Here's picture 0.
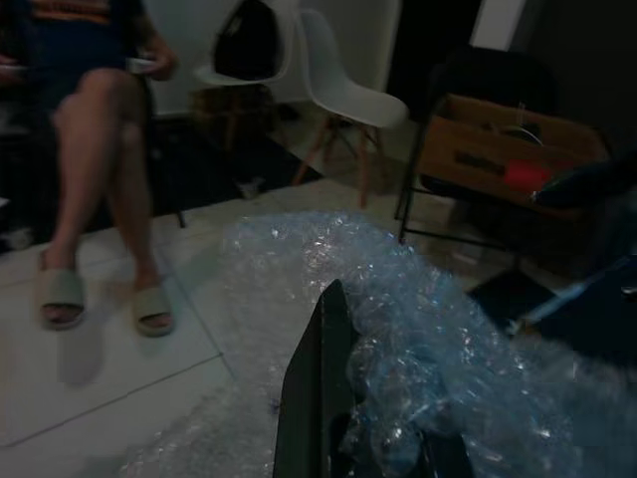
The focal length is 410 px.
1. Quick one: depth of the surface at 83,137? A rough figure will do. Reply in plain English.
From the look of it, the surface at 83,137 is 97 cm from the camera.
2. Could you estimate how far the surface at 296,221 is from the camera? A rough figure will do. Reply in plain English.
The distance between the lens and the surface at 296,221 is 14 cm.
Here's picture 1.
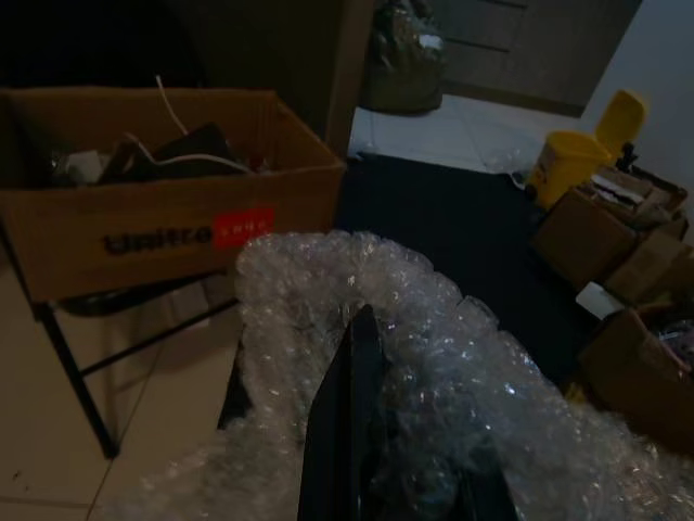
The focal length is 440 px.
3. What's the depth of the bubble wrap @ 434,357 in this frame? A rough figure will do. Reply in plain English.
The distance between the lens and the bubble wrap @ 434,357 is 10 cm.
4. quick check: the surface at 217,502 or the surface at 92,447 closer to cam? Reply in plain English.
Of the two, the surface at 217,502 and the surface at 92,447, the one nearest the camera is the surface at 217,502.
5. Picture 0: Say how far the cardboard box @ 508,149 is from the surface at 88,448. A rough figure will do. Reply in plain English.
The distance of the cardboard box @ 508,149 from the surface at 88,448 is about 120 cm.
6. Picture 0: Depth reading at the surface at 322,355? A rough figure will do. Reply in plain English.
In camera coordinates, the surface at 322,355 has a depth of 8 cm.
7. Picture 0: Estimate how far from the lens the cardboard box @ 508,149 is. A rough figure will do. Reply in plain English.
The cardboard box @ 508,149 is at a depth of 105 cm.
